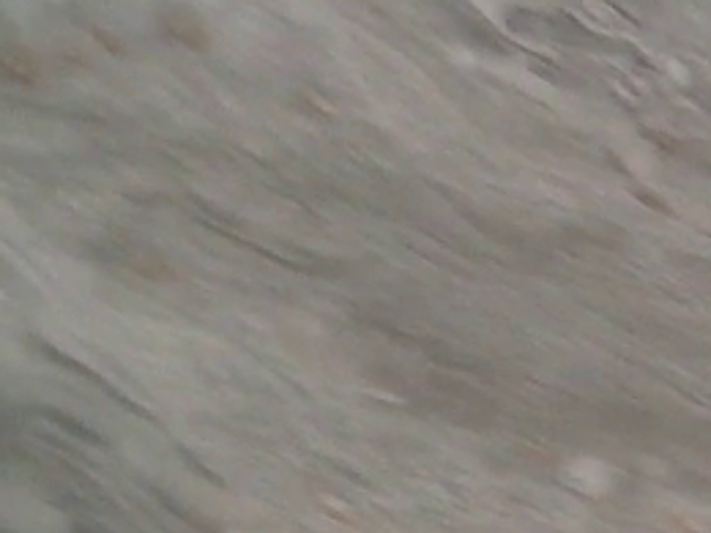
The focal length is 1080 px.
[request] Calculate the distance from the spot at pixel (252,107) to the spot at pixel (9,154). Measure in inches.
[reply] ~2.5 in
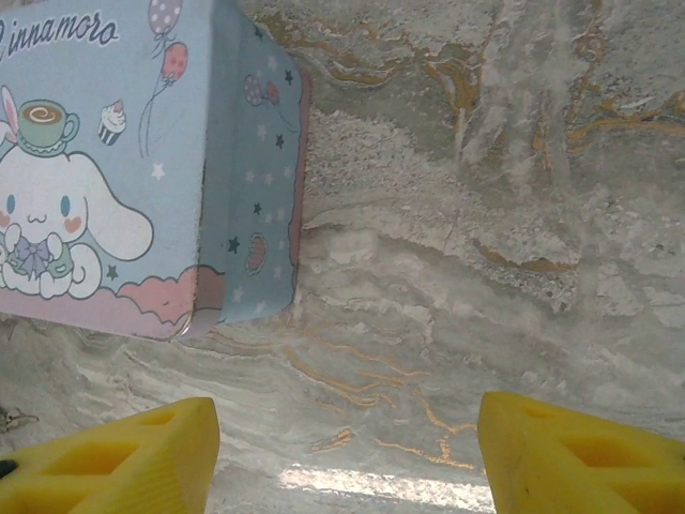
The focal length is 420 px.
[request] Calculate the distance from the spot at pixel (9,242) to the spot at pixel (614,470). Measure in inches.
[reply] ~8.6 in
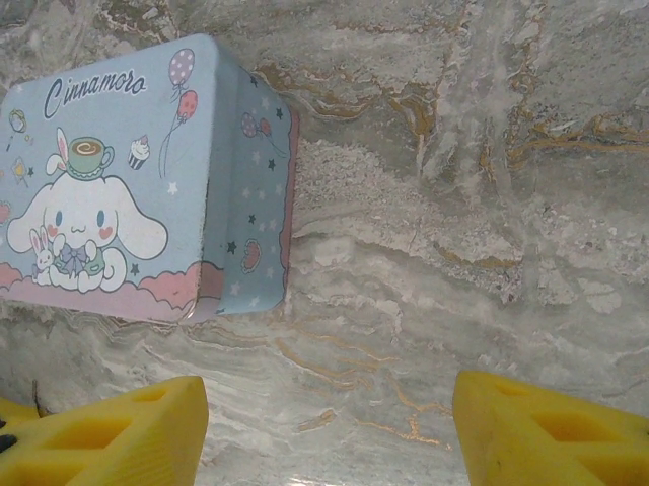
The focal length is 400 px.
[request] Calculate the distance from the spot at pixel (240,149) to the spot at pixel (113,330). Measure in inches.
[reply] ~7.5 in
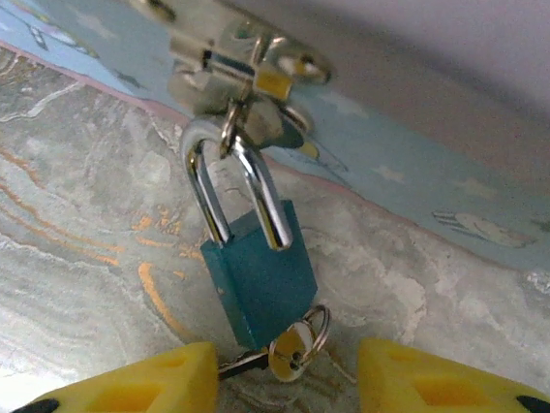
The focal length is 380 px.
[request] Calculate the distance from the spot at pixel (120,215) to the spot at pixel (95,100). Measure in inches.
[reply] ~1.2 in
